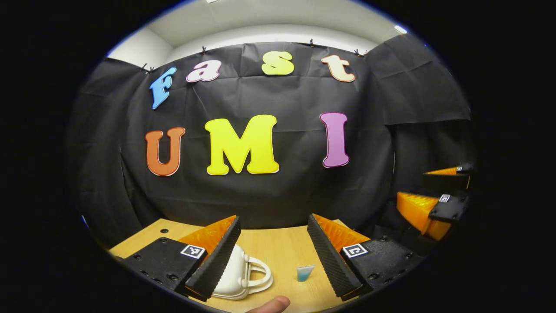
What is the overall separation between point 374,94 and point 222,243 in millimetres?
952

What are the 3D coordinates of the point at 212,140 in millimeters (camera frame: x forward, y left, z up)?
(602, 311, 95)

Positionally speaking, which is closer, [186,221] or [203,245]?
[203,245]

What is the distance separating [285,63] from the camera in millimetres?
618

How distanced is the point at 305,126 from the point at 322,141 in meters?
0.12

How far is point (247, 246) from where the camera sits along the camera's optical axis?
47.5 centimetres

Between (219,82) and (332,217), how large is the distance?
1043 mm

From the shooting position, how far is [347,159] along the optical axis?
2.059 ft

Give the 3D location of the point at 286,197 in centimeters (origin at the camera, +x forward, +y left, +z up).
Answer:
(62.5, -4.3, -21.2)

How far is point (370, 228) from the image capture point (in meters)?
0.64

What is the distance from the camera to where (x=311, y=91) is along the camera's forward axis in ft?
2.07

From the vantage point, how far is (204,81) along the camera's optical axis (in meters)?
0.59

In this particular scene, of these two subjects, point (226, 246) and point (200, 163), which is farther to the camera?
point (200, 163)

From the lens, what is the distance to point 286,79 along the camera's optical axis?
2.051 feet

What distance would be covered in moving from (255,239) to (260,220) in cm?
12.0

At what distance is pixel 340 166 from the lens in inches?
24.78

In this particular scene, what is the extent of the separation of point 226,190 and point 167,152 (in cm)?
41.8

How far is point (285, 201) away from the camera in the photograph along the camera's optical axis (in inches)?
24.65

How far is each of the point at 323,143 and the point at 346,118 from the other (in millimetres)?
210

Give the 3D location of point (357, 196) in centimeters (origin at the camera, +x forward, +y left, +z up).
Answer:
(63.2, -43.7, -23.5)
